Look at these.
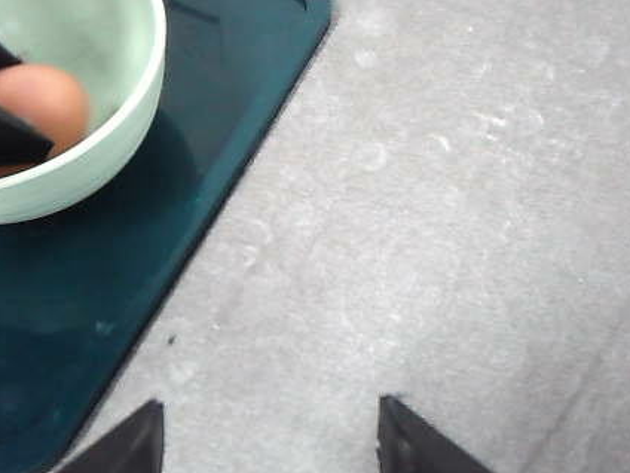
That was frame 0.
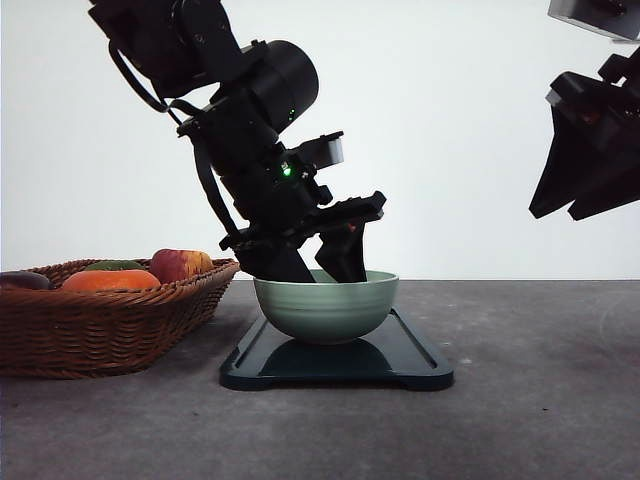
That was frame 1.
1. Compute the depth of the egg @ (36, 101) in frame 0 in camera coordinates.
24.5 cm.
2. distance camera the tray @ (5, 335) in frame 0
24.5 cm.
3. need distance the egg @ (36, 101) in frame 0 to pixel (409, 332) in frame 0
16.4 cm.
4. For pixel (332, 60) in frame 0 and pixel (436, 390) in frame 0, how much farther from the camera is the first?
7.6 cm.
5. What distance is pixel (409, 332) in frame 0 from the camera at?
25.6 cm.
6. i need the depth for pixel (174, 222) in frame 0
27.1 cm.
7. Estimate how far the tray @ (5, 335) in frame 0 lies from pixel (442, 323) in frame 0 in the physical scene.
16.5 cm.
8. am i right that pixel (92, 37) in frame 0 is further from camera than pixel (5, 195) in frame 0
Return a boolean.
True
